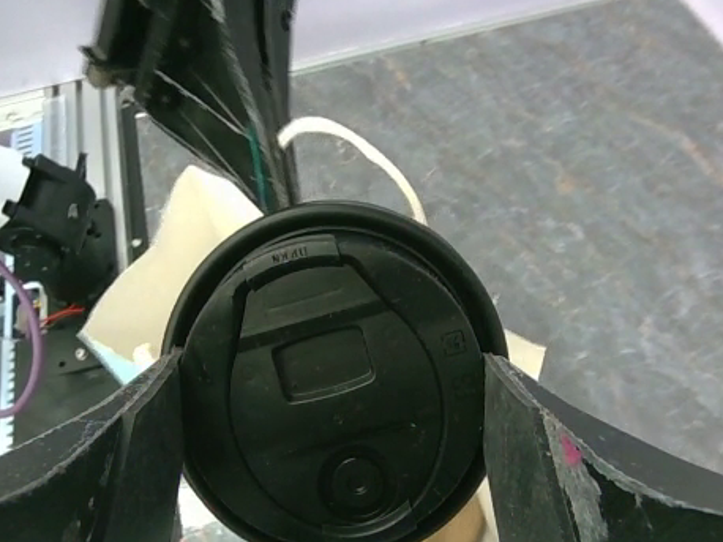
### Report the depth value at pixel (479, 304).
I'd estimate 148 mm.

### what is distance of pixel (575, 493) to the camera
That's 90 mm.

### Which sits in front relative to the camera, pixel (11, 67) or pixel (60, 370)?
Pixel (60, 370) is in front.

### Give me the range from the camera to pixel (564, 146).
I'd say 683 mm.

### Which of pixel (37, 239) and pixel (368, 256) is at the greater distance from the camera?
That would be pixel (37, 239).

### Could you tell me how far apart pixel (479, 304) and pixel (368, 256) really are?
My estimate is 29 mm.

